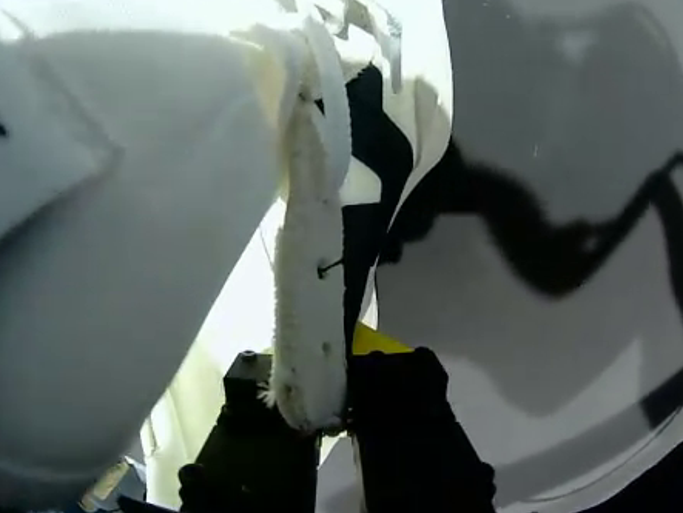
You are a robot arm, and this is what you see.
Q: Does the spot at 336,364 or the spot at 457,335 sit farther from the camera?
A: The spot at 457,335
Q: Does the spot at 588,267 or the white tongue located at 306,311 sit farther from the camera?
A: The spot at 588,267
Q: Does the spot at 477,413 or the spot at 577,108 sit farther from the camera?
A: The spot at 477,413
